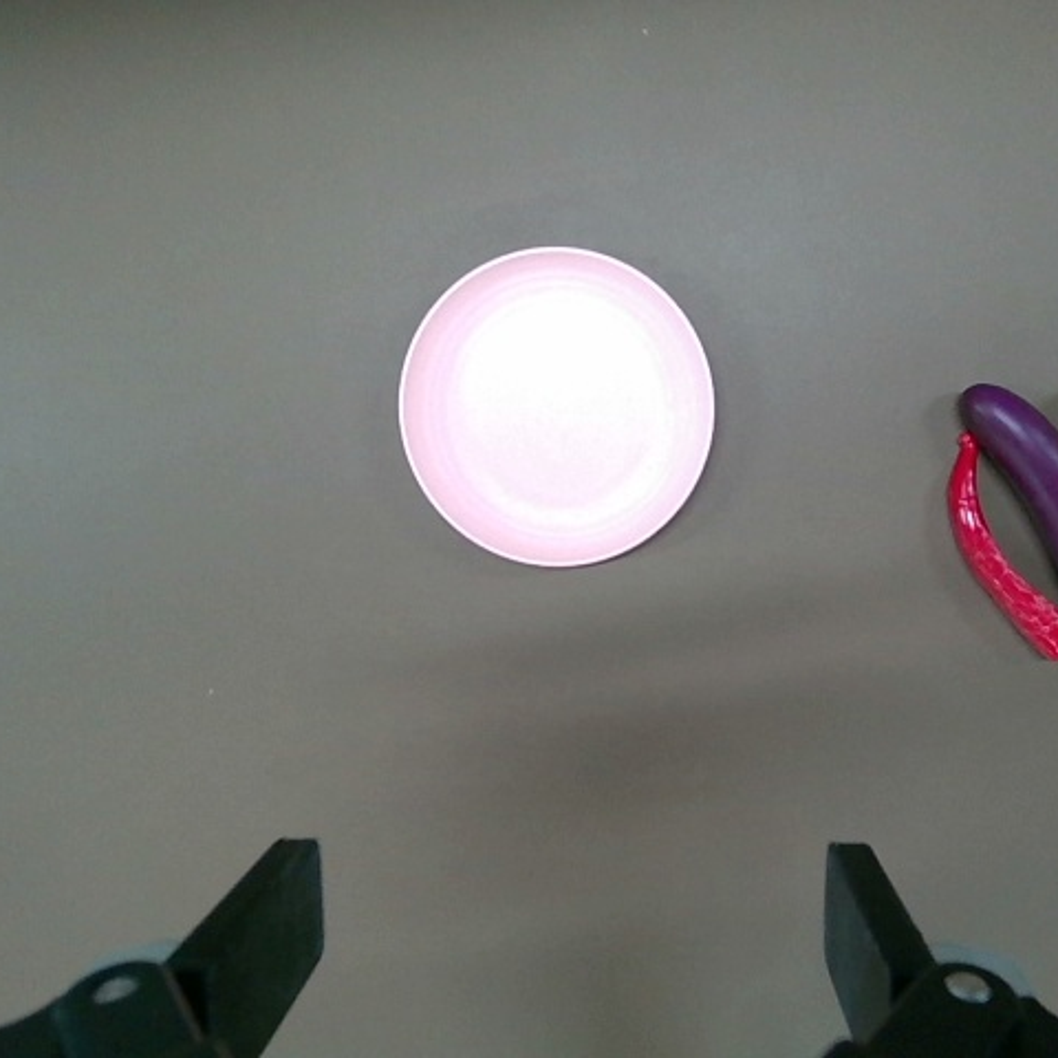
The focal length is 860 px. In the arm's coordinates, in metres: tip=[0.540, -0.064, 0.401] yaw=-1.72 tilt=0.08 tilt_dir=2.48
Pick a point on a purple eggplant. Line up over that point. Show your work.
Purple eggplant: pixel (1023, 441)
Spot straight below the gripper: (638, 541)
Offset right in the picture ≈ 0.235 m
Offset up in the picture ≈ 0.060 m
Picture right, in the arm's axes = (cos(yaw), sin(yaw)) = (cos(-1.72), sin(-1.72)) = (-0.149, -0.989)
Picture up, in the arm's axes = (-sin(yaw), cos(yaw)) = (0.989, -0.149)
Move = offset right × picture right + offset up × picture up = 0.235 × (-0.149, -0.989) + 0.060 × (0.989, -0.149) = (0.024, -0.241) m
New position = tip + move = (0.540, -0.064) + (0.024, -0.241) = (0.564, -0.305) m
Length of the move = √(0.024² + (-0.241)²) = 0.242 m
Lined up already (within 0.02 m)? 0.242 ≥ 0.02, so no
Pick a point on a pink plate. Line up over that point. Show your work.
Pink plate: pixel (558, 380)
Spot straight below the gripper: (638, 541)
Offset right in the picture ≈ -0.050 m
Offset up in the picture ≈ 0.102 m
Picture right, in the arm's axes = (cos(yaw), sin(yaw)) = (cos(-1.72), sin(-1.72)) = (-0.149, -0.989)
Picture up, in the arm's axes = (-sin(yaw), cos(yaw)) = (0.989, -0.149)
Move = offset right × picture right + offset up × picture up = -0.050 × (-0.149, -0.989) + 0.102 × (0.989, -0.149) = (0.108, 0.034) m
New position = tip + move = (0.540, -0.064) + (0.108, 0.034) = (0.648, -0.030) m
Length of the move = √(0.108² + 0.034²) = 0.113 m
Lined up already (within 0.02 m)? 0.113 ≥ 0.02, so no
